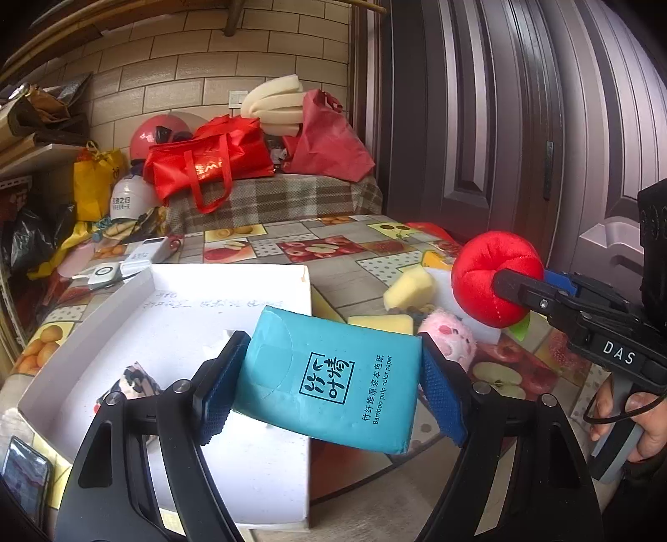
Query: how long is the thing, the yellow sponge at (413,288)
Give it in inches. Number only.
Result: 2.5
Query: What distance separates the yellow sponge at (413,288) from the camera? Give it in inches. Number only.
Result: 10.8
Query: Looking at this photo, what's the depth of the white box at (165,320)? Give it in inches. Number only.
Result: 10.5
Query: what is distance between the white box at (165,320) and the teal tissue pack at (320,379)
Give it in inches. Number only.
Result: 10.6
